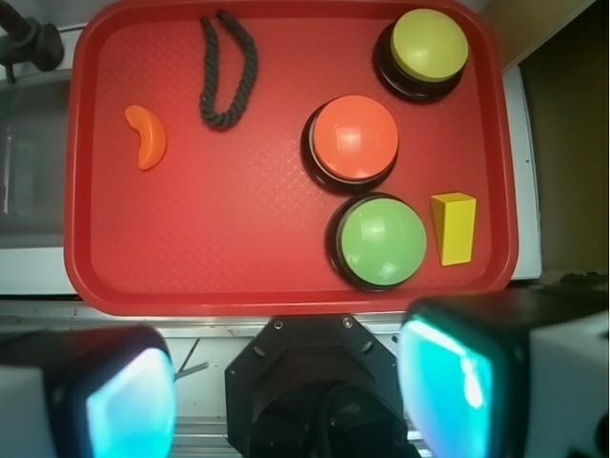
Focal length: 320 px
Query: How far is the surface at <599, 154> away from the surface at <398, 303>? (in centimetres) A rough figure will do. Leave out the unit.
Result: 21
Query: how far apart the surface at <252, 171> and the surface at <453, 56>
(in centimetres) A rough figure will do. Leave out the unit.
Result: 21
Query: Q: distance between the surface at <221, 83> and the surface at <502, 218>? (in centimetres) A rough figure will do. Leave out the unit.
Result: 29
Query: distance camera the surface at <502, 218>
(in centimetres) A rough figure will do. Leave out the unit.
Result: 29
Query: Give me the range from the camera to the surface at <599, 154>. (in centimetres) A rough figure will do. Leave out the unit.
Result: 23
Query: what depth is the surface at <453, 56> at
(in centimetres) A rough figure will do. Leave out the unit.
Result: 27
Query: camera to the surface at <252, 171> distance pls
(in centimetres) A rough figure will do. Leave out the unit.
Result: 29
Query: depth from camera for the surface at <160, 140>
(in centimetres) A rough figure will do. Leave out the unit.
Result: 28
